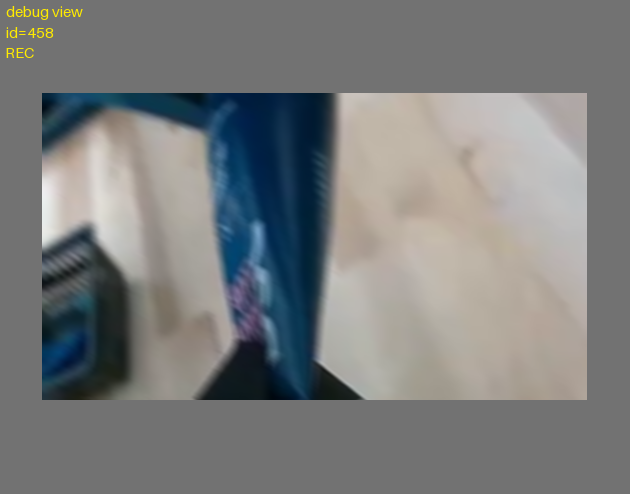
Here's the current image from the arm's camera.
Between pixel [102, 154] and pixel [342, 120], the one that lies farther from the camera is pixel [102, 154].
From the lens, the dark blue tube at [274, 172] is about 102 mm away.
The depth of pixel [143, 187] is 465 mm.
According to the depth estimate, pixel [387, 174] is 368 mm from the camera.
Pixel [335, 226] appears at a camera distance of 366 mm.
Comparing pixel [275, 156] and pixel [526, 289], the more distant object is pixel [526, 289].
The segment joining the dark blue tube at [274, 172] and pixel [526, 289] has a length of 227 mm.
